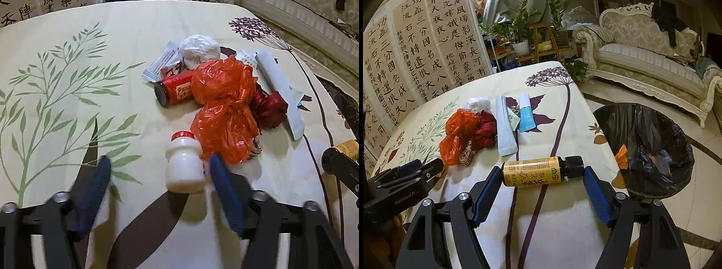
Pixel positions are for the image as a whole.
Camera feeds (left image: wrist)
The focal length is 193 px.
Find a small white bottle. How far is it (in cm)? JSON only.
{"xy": [184, 165], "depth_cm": 11.4}
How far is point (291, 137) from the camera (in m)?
0.15
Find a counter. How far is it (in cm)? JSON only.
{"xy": [32, 88], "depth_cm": 18.4}
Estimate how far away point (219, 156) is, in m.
0.11
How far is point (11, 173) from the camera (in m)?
0.12
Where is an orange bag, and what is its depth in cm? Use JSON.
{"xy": [224, 107], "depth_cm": 12.9}
